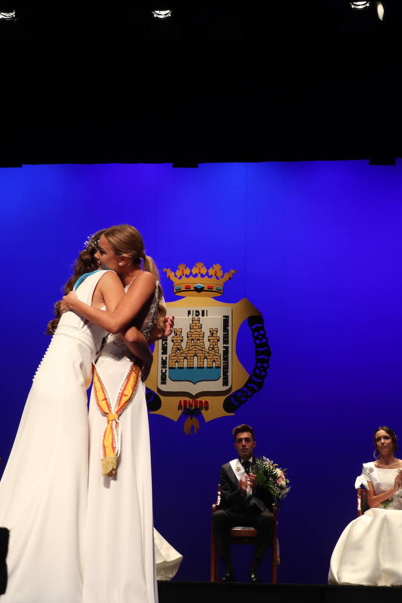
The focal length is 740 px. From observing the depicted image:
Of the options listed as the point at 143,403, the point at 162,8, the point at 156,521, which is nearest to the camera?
the point at 143,403

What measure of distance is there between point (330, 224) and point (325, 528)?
2.81 metres

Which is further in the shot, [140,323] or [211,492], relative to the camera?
[211,492]

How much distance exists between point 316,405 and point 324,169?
229cm

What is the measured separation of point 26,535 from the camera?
104 inches

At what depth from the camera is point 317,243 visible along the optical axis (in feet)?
23.1

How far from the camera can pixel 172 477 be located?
6714 millimetres

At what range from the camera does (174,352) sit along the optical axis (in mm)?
7018

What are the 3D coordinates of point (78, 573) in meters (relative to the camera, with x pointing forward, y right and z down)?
(2.64, -0.44, 0.97)

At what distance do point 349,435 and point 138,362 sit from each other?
4.02m

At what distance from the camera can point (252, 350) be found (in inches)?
272

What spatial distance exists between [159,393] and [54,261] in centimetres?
165

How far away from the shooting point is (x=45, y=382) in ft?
9.38

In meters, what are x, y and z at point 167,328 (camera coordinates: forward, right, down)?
(3.19, -0.14, 0.12)

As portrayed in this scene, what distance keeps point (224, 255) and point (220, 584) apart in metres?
3.40

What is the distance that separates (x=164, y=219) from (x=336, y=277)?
1.74m

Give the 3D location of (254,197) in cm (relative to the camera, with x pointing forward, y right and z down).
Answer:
(718, 52, -101)

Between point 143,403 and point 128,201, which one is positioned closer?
point 143,403

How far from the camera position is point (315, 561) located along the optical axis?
639cm

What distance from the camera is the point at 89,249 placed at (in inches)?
127

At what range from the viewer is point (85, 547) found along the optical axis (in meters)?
2.68

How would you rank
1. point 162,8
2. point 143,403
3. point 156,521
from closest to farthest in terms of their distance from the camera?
1. point 143,403
2. point 162,8
3. point 156,521

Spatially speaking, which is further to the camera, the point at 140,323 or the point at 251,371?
the point at 251,371
